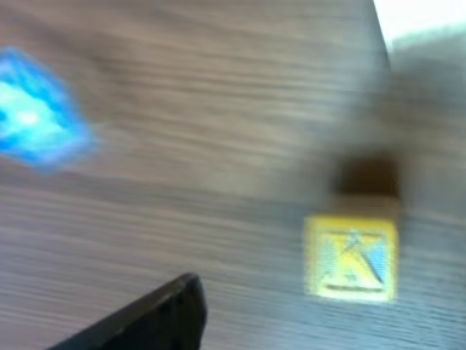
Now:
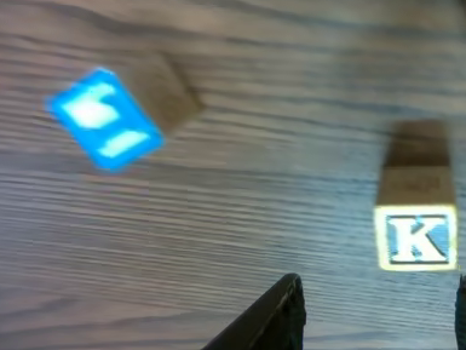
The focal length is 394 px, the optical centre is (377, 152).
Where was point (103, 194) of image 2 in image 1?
[5, 206]
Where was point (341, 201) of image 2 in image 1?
[255, 224]
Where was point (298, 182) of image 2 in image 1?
[212, 200]
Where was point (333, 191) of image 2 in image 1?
[247, 213]
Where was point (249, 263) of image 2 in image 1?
hidden
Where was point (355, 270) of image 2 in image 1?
[265, 309]
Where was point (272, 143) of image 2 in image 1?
[190, 156]
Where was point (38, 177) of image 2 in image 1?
out of view
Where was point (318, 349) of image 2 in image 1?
out of view
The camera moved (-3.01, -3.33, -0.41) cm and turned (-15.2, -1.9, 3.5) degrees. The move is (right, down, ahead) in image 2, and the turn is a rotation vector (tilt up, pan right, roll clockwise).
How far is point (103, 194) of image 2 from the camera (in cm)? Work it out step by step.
Same point in image 1: (5, 206)
Lens distortion: small
With the camera's turn undone = (5, 206) rotated by (15.2, 1.9, -3.5) degrees = (32, 122)
Disparity in y = 122 - 194 = -72 px
Pixels from centre = 122 - 152 = -30 px
Depth = (focal length * move down - pixels from centre * move ahead) / disparity = (394 * (-3.33) - (-30) * (-0.41)) / (-72) = (-1312.02 - 12.3) / (-72) = -1324.32 / (-72) = 18.4 cm
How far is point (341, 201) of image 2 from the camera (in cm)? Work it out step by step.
Same point in image 1: (255, 224)
Lens distortion: small
With the camera's turn undone = (255, 224) rotated by (15.2, 1.9, -3.5) degrees = (272, 125)
Disparity in y = 125 - 201 = -76 px
Pixels from centre = 125 - 152 = -27 px
Depth = (focal length * move down - pixels from centre * move ahead) / disparity = (394 * (-3.33) - (-27) * (-0.41)) / (-76) = (-1312.02 - 11.07) / (-76) = -1323.09 / (-76) = 17.4 cm
